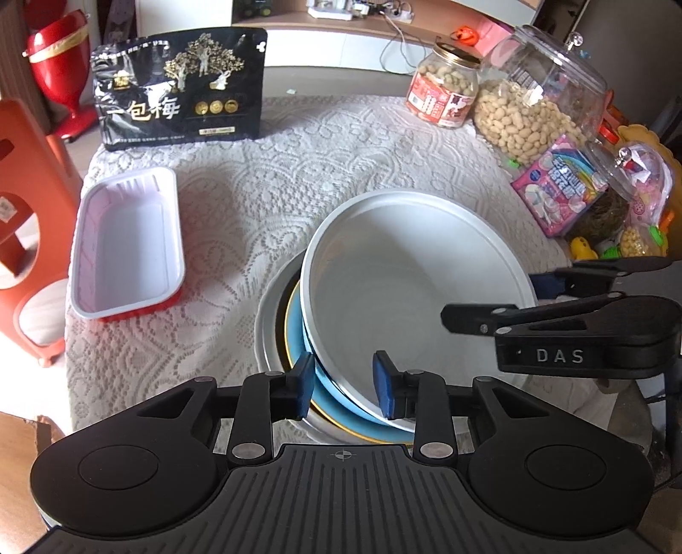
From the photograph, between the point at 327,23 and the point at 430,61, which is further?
the point at 327,23

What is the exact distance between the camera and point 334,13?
126.8 cm

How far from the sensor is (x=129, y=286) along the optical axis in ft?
0.859

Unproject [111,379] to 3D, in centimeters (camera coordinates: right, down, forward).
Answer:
(-20.2, 8.6, 21.6)

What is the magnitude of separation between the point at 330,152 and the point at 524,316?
13.85 inches

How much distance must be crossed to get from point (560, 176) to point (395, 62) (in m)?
1.501

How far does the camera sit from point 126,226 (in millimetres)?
293

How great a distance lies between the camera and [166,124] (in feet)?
1.088

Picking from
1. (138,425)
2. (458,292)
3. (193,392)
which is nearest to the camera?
(138,425)

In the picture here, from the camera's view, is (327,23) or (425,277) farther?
(327,23)

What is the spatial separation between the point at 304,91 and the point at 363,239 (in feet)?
4.466

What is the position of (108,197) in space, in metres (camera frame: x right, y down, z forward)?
(-0.271, -0.098, 0.289)

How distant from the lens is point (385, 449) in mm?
61

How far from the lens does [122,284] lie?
26.1 centimetres

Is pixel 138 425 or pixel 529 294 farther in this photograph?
pixel 529 294

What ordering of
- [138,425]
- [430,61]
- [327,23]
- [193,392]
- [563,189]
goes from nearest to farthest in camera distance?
[138,425] < [193,392] < [563,189] < [430,61] < [327,23]

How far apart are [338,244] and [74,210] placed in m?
0.538

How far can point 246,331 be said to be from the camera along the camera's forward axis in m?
0.269

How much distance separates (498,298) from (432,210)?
0.067m

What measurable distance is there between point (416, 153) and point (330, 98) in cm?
18.7

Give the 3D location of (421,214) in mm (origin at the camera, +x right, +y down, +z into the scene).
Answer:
(49, -41, 188)

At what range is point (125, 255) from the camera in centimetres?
27.7

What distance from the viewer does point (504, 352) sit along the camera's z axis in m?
0.127
